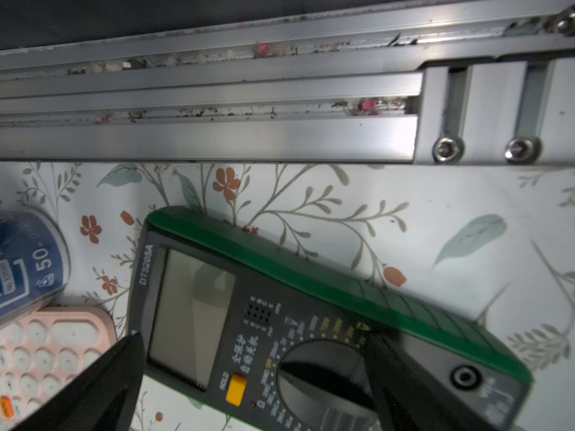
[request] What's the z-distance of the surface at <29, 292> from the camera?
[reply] 129 mm.
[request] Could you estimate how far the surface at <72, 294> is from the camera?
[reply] 159 mm.
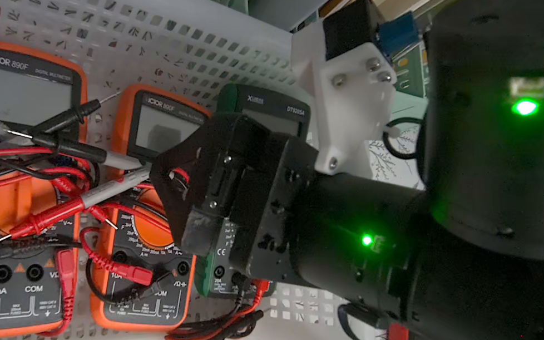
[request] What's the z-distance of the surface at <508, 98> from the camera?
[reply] 115 mm.
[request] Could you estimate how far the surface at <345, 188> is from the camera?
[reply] 184 mm.
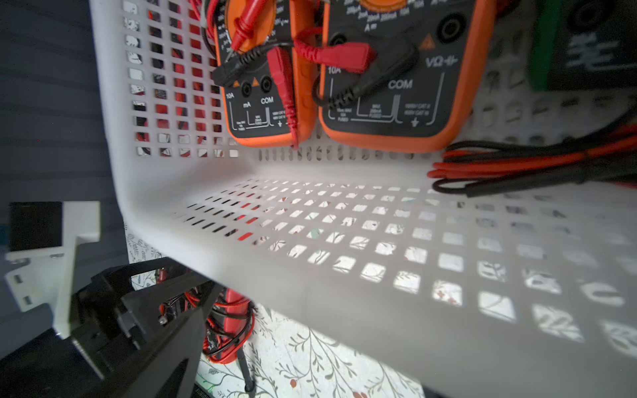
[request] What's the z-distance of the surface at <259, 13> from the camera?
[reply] 144 mm.
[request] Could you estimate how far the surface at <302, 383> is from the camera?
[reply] 225 mm.
